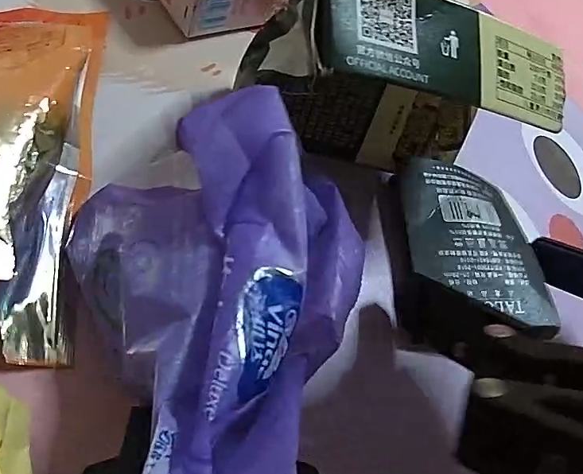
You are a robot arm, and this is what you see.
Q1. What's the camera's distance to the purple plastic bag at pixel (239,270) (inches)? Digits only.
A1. 3.6

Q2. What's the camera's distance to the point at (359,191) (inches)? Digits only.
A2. 7.5

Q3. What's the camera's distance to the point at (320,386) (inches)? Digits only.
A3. 5.9

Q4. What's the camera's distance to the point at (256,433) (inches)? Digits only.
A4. 3.4

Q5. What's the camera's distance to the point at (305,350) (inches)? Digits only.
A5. 4.1

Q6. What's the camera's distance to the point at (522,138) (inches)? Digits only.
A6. 9.8

